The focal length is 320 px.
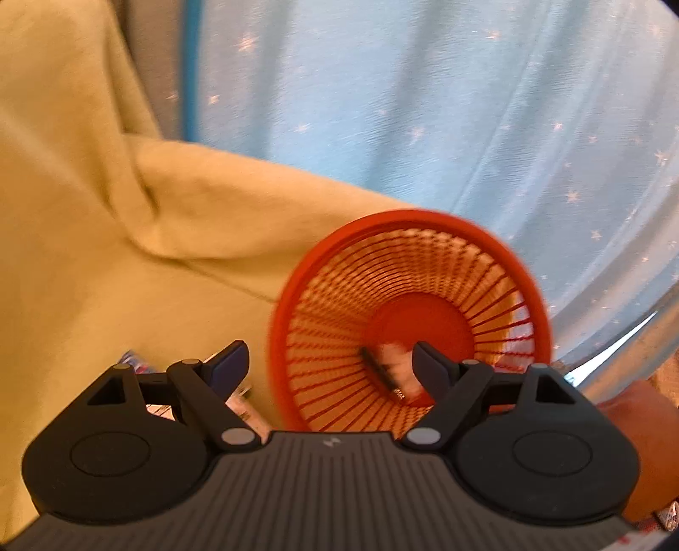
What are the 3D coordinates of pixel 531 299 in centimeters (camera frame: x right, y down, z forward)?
(12.1, 1.5, 16.4)

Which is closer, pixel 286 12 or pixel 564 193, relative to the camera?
pixel 286 12

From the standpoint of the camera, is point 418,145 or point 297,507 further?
point 418,145

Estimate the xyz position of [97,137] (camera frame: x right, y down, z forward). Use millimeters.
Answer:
(-244, -143, 236)

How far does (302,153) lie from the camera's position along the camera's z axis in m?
0.414

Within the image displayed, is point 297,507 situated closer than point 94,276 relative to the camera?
Yes

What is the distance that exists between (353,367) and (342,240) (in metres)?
0.163

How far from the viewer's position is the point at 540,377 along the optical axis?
2.95 inches

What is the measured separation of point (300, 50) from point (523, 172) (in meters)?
0.356

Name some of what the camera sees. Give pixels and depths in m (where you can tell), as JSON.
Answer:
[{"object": "round red plastic mesh basket", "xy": [522, 274]}, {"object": "slim dark lighter", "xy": [380, 373], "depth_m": 0.336}]

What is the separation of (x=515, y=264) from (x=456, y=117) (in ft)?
0.948

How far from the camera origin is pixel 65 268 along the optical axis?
25.1cm

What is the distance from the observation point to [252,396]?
0.305 m

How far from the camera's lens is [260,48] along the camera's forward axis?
1.059ft

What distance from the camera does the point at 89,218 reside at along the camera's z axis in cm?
26.9

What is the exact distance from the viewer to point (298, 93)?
0.364 metres

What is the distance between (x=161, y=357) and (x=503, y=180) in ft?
1.660

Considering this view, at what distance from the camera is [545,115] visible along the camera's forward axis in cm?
32.1
